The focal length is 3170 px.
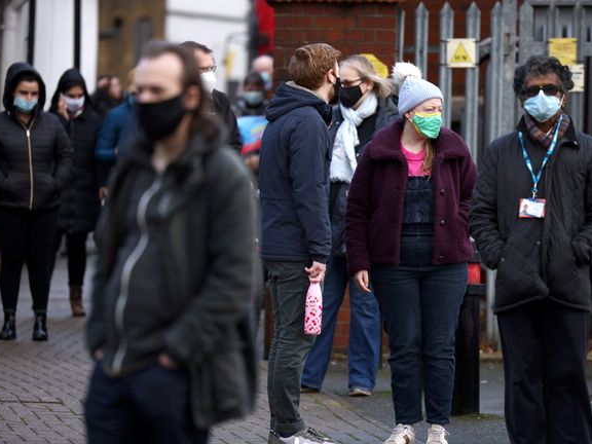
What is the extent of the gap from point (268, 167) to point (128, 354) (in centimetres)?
649

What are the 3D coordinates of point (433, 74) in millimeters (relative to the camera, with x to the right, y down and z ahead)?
(1067, -1147, 24614)

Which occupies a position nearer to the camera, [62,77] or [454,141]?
[454,141]

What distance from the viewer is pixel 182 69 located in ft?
30.0

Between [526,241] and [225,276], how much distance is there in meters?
4.73

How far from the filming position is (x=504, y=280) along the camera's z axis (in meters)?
13.5

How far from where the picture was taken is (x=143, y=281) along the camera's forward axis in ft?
29.3

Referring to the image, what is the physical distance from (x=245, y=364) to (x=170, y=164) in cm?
73

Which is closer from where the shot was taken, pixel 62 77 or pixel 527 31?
pixel 527 31

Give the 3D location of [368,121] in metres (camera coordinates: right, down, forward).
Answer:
(0.45, -0.62, 19.51)

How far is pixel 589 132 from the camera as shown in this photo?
22.5 meters

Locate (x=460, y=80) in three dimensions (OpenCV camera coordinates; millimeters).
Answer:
(1474, -1263, 28297)

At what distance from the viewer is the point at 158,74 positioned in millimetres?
9091

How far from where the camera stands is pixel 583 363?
44.7 feet

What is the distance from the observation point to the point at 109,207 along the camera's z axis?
9.35m

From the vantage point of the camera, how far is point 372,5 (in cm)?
2210

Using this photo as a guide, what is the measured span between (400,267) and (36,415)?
250 centimetres

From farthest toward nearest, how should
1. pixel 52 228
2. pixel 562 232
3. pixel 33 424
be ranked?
pixel 52 228 → pixel 33 424 → pixel 562 232

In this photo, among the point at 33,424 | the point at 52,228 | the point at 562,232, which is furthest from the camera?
the point at 52,228

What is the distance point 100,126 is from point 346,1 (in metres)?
5.54

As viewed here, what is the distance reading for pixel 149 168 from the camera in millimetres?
9224

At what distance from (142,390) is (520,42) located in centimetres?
1347

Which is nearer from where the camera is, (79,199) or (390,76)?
(390,76)
